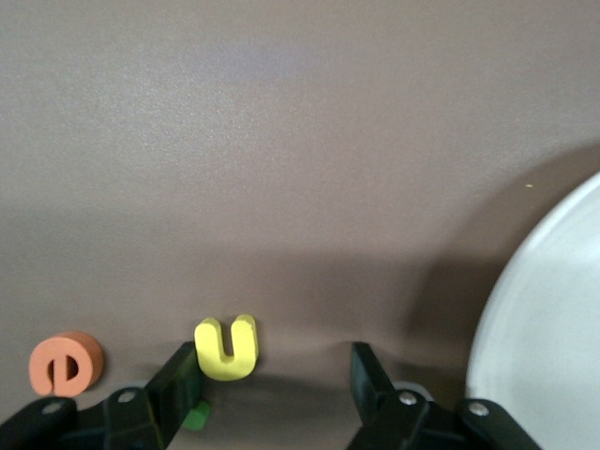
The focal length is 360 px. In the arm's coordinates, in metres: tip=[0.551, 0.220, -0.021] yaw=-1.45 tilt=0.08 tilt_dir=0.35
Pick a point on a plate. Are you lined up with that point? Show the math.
Plate: pixel (534, 363)
Going straight down, the gripper lands at: (278, 358)
Error right in the picture ~ 0.105 m
Error up in the picture ~ 0.004 m
Picture right, in the arm's axes = (cos(yaw), sin(yaw)) = (cos(-1.45), sin(-1.45)) = (0.121, -0.993)
Picture up, in the arm's axes = (-sin(yaw), cos(yaw)) = (0.993, 0.121)
Move = error right * picture right + error up * picture up = 0.105 * (0.121, -0.993) + 0.004 * (0.993, 0.121) = (0.017, -0.104) m
Target = tip + move = (0.551, 0.220) + (0.017, -0.104) = (0.568, 0.116) m
Distance to move = sqrt(0.017**2 + (-0.104)**2) = 0.105 m
Lined up (within 0.02 m)? 0.105 >= 0.02, so no
